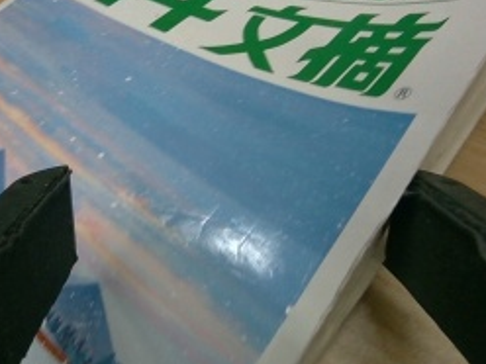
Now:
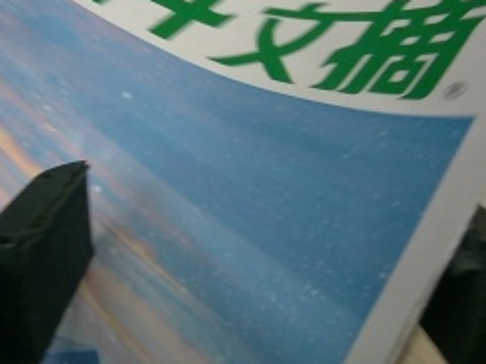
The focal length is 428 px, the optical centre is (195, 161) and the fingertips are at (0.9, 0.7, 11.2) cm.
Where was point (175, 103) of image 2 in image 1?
[170, 84]
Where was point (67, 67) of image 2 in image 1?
[79, 59]
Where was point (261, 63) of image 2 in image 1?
[246, 53]
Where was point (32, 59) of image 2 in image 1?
[49, 54]
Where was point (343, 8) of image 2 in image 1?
[319, 14]
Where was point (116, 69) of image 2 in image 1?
[120, 58]
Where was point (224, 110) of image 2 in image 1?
[213, 91]
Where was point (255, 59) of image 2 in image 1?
[241, 50]
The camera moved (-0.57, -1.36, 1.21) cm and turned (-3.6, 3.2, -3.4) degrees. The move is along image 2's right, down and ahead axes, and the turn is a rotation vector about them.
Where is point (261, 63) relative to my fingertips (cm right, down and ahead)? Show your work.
Same point in image 1: (246, 53)
Lens distortion: small
Without the rotation = (246, 53) rotated by (3.6, -3.2, 3.4) degrees = (230, 27)
Disparity in y = 27 - 63 = -36 px
Pixels from centre = 27 - 161 = -134 px
Depth = (focal length × move down - pixels from centre × move ahead) / disparity = (428 × (-1.36) - (-134) × 1.21) / (-36) = (-582.08 - (-162.14)) / (-36) = -419.94 / (-36) = 11.7 cm
Right of the camera = (x - centre x) × depth / focal length = (261 - 195) × 11.7 / 428 = 1.8 cm
Down from the camera = (y - centre y) × depth / focal length = (63 - 161) × 11.7 / 428 = -2.7 cm
Offset = (right, down, depth) - fingertips = (1.8, -2.7, 11.7) - (0.9, 0.7, 11.2) = (0.9, -3.4, 0.5) cm
Would the fingertips close on that exact spot? no
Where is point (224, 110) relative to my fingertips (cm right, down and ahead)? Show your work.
Same point in image 1: (213, 91)
Lens distortion: small
Without the rotation = (213, 91) rotated by (3.6, -3.2, 3.4) degrees = (194, 64)
Disparity in y = 64 - 110 = -46 px
Pixels from centre = 64 - 161 = -97 px
Depth = (focal length × move down - pixels from centre × move ahead) / disparity = (428 × (-1.36) - (-97) × 1.21) / (-46) = (-582.08 - (-117.37)) / (-46) = -464.71 / (-46) = 10.1 cm
Right of the camera = (x - centre x) × depth / focal length = (224 - 195) × 10.1 / 428 = 0.7 cm
Down from the camera = (y - centre y) × depth / focal length = (110 - 161) × 10.1 / 428 = -1.2 cm
Offset = (right, down, depth) - fingertips = (0.7, -1.2, 10.1) - (0.9, 0.7, 11.2) = (-0.2, -1.9, -1.1) cm
Would the fingertips close on that exact spot? no
